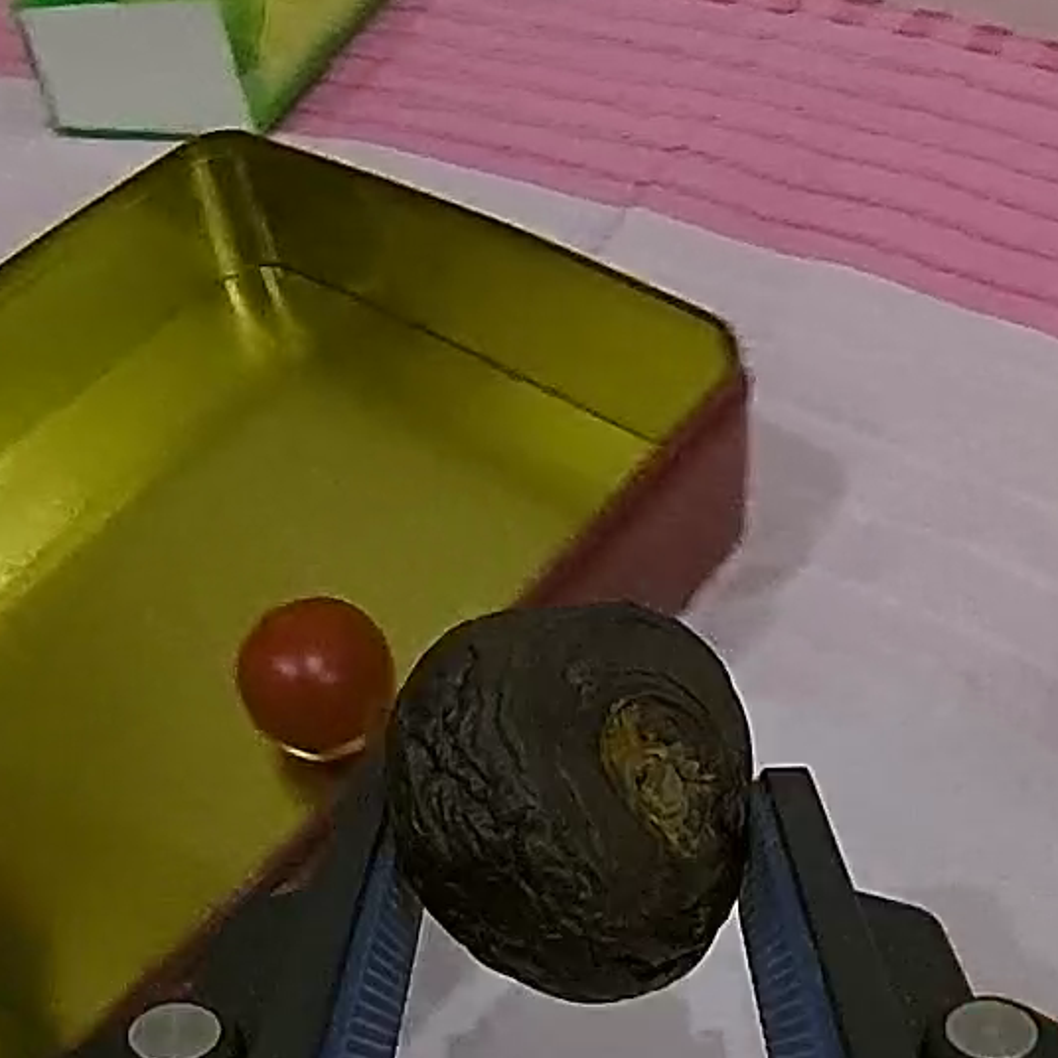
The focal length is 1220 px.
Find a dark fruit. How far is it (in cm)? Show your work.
Location: (569, 758)
Edges: (569, 608), (569, 999)
Size in pixels = 999 - 608 = 391 px
Real size ~ 3.6 cm
Depth = focal length * real size / size in pixels = 1220 * 3.6 / 391 = 11.2 cm
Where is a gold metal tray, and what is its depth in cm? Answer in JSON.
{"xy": [273, 376], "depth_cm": 31.3}
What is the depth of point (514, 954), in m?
0.104
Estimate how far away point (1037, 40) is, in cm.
39.3
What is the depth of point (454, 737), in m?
0.106
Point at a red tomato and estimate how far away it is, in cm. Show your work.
Location: (316, 670)
Edges: (270, 737), (364, 612)
Size in pixels = sqrt((364 - 270)**2 + (737 - 612)**2) = 156 px
Real size ~ 3.0 cm
Depth = focal length * real size / size in pixels = 1220 * 3.0 / 156 = 23.5 cm
